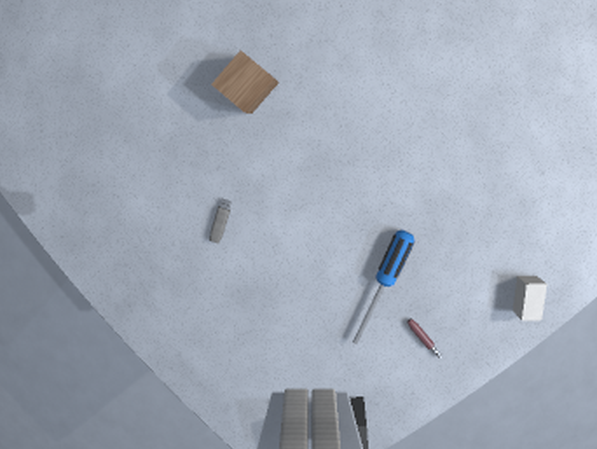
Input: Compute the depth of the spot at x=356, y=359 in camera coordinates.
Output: 15.8 inches.
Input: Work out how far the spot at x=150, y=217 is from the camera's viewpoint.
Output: 15.2 inches.
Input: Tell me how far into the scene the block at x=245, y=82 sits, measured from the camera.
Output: 12.9 inches.
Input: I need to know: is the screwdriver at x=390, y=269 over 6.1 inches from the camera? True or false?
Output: True.
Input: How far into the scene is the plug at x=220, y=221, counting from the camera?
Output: 14.8 inches.
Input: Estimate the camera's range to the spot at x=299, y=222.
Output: 14.9 inches.
